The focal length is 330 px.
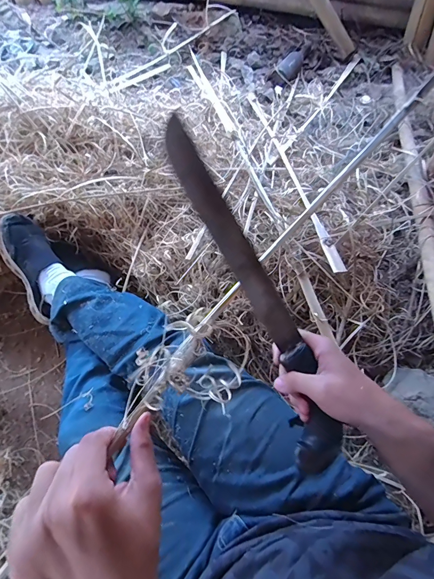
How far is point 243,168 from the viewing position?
87.2 centimetres

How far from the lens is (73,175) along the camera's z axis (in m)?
0.818

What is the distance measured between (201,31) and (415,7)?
91.6 cm

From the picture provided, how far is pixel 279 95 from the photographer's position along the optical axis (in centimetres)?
133.5

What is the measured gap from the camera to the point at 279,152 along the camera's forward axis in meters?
0.978

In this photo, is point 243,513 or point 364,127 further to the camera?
point 364,127

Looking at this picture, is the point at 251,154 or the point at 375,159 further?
the point at 375,159

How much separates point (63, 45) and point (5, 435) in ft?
5.067

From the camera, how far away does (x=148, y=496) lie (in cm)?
24.0

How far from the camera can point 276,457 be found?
0.451 m

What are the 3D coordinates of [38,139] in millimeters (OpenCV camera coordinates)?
(-457, -382, 847)

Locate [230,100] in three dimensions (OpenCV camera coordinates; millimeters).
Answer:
(50, -696, 1220)

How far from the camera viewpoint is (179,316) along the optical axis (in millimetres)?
761

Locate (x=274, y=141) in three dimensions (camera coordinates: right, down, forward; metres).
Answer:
(0.179, -0.463, 1.033)

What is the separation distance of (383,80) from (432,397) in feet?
4.545

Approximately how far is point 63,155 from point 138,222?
10.73 inches

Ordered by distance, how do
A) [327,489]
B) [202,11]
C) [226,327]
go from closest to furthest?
[327,489]
[226,327]
[202,11]

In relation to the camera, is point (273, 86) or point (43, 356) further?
point (273, 86)

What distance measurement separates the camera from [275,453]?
45.2 cm

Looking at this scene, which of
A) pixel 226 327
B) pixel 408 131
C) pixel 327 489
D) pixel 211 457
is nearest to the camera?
pixel 327 489

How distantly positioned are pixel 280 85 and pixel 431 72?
2.132ft

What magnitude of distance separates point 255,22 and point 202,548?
1986 mm

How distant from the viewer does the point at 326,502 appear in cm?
42.4
